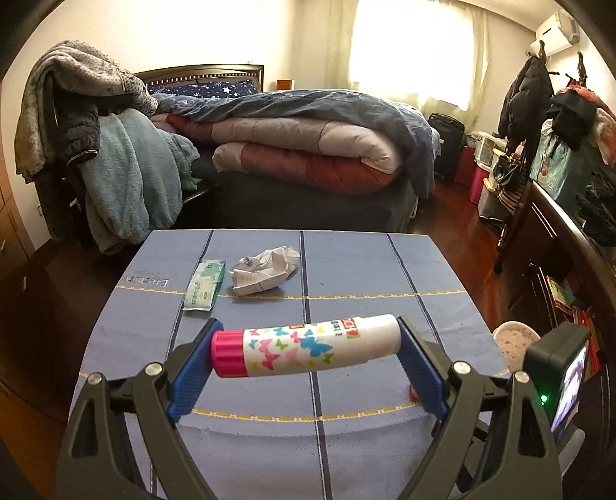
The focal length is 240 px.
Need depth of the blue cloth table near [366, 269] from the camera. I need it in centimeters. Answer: About 36.0 cm.
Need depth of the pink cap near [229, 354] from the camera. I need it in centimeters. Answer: About 9.1 cm.
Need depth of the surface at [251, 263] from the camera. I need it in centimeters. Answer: About 30.2 cm.
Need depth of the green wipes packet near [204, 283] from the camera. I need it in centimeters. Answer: About 29.7 cm.
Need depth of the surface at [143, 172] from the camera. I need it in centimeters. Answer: About 45.8 cm.
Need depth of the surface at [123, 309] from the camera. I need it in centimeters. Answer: About 25.7 cm.
